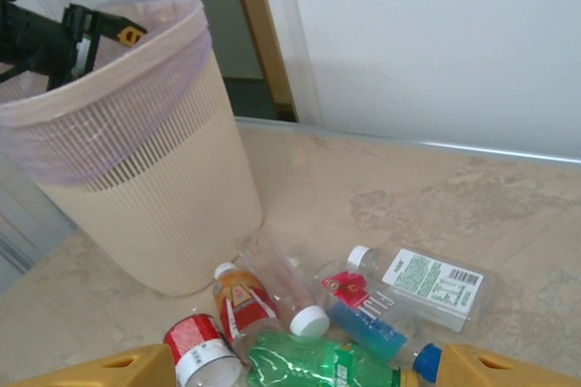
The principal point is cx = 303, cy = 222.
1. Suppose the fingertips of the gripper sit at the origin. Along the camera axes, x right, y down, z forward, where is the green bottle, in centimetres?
(2.0, 10.2, 25.9)
